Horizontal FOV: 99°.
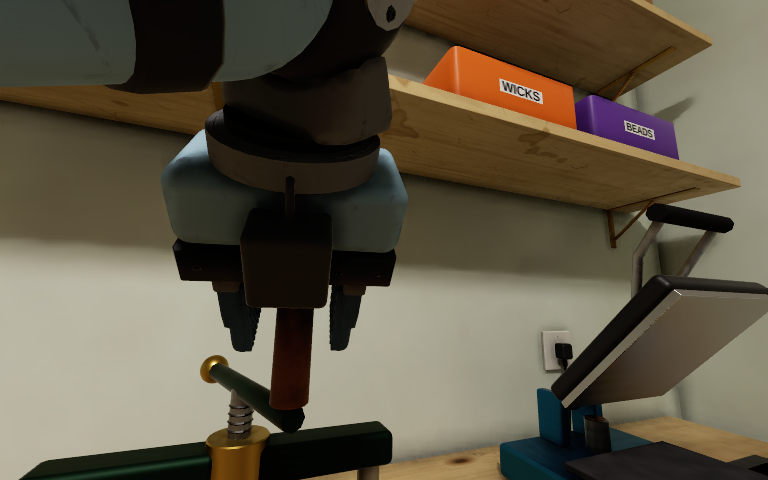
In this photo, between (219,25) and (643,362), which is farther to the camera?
(643,362)

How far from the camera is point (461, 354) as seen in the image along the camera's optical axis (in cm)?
66.0

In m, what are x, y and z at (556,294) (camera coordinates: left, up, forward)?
(-0.413, -0.130, 0.785)

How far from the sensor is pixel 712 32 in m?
0.891

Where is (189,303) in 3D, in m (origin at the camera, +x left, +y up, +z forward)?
(0.296, -0.097, 0.500)

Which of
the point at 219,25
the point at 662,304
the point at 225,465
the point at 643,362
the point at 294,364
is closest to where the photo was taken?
the point at 219,25

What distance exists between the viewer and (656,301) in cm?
36.6

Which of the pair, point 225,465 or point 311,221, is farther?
point 225,465

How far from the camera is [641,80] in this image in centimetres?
91.7

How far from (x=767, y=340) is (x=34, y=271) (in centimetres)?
138.9

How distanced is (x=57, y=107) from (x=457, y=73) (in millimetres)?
582

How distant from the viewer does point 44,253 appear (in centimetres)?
44.6

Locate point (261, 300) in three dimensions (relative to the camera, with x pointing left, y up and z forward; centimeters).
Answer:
(4.8, -2.4, 12.8)

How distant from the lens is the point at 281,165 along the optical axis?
4.33 inches

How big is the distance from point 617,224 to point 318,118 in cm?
104.9

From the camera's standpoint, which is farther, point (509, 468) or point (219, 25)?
point (509, 468)

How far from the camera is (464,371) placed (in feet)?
2.153

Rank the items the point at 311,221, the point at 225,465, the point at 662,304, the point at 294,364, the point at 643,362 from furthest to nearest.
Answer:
the point at 643,362 → the point at 662,304 → the point at 225,465 → the point at 294,364 → the point at 311,221

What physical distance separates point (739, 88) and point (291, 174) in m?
1.230

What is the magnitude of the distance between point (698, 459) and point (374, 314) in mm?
516

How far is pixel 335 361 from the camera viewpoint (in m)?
0.566

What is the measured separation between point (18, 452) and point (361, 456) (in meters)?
0.456

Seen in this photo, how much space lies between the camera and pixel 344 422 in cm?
55.4
